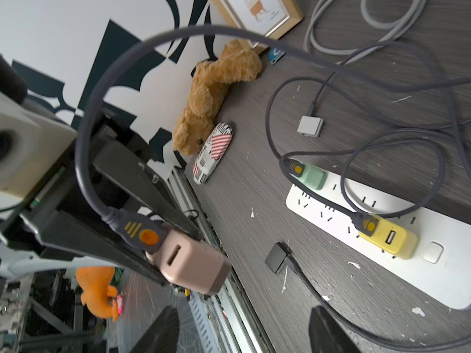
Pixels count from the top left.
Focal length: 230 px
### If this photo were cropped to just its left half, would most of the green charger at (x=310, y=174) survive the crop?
no

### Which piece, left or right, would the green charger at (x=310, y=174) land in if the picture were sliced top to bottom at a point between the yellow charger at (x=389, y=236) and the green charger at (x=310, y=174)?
left

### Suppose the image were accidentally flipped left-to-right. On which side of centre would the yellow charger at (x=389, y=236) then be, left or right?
left

